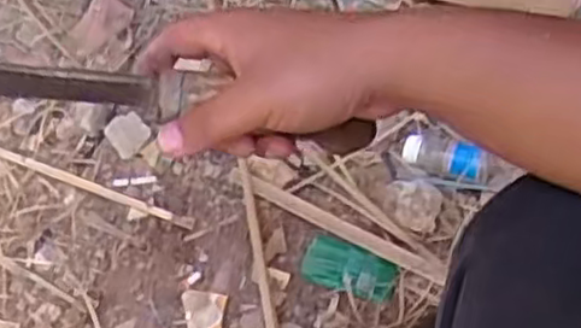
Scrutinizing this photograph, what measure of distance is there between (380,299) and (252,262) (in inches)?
5.66

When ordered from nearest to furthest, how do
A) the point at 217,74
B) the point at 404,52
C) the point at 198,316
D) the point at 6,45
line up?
the point at 404,52, the point at 217,74, the point at 198,316, the point at 6,45

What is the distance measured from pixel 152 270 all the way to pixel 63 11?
409 millimetres

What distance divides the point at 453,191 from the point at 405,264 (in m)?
0.112

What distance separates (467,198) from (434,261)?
0.313 ft

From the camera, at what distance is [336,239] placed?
96.0 cm

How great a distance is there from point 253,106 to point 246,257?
522 mm

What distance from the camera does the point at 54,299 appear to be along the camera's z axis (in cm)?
92.5

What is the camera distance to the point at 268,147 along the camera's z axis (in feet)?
1.566

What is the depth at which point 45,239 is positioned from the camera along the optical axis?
968mm

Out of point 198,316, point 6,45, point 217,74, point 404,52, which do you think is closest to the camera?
point 404,52

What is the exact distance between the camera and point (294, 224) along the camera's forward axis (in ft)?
3.169

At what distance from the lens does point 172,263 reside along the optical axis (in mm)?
944

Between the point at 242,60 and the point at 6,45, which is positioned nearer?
the point at 242,60

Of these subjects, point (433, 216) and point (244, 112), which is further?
point (433, 216)

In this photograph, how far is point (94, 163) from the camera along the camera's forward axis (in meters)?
1.028

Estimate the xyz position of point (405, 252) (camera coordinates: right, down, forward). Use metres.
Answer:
(0.126, 0.097, 0.951)

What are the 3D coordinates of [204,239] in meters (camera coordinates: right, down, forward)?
(-0.097, 0.085, 0.963)

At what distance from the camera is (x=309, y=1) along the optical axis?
1148 mm

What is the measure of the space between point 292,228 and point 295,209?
2.6 centimetres

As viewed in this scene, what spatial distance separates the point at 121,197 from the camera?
3.301 feet

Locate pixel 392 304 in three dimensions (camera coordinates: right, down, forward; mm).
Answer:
(109, 150, 921)

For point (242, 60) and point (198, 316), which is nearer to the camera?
point (242, 60)
